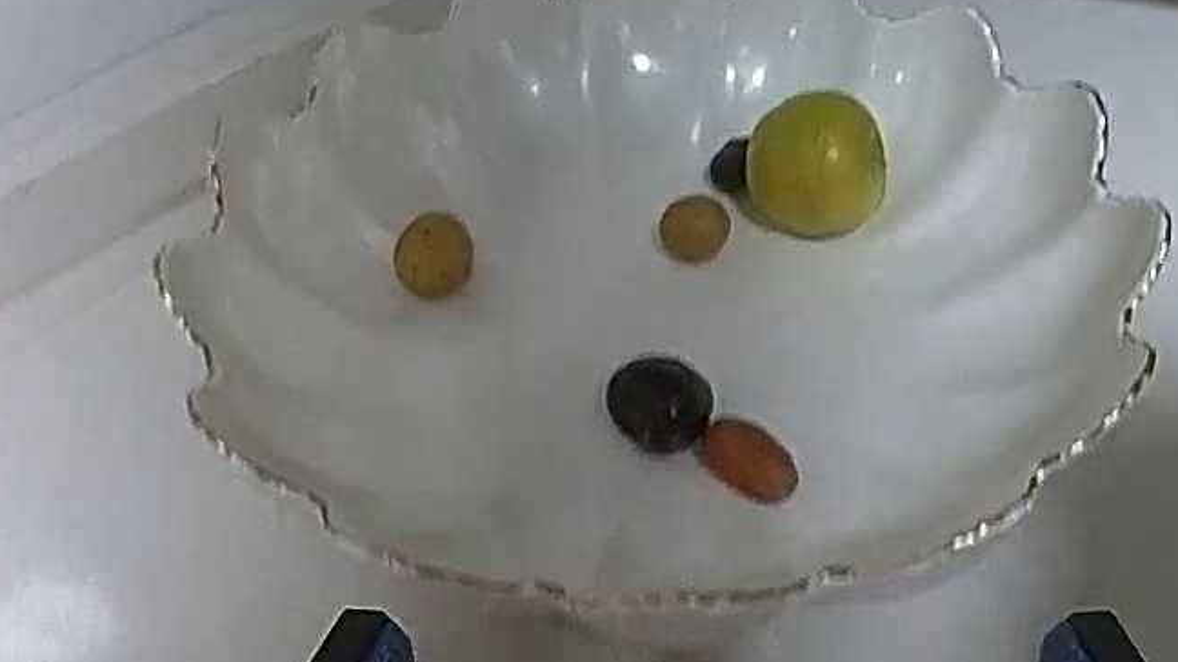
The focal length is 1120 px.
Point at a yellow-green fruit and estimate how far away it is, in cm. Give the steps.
Position in the image: (817, 164)
Edge pixels: (817, 91), (817, 239)
Span in pixels = 239 - 91 = 148 px
Physical span: about 4.9 cm
Distance = focal length * physical span / span in pixels = 1120 * 4.9 / 148 = 37.1 cm
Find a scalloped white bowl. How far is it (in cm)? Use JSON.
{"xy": [1031, 197], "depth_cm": 35.0}
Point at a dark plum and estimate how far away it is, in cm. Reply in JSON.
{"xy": [653, 401], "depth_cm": 30.3}
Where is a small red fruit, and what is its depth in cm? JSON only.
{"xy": [749, 461], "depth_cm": 29.9}
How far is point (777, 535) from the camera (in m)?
0.293
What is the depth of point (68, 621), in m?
0.276
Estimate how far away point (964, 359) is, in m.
0.336
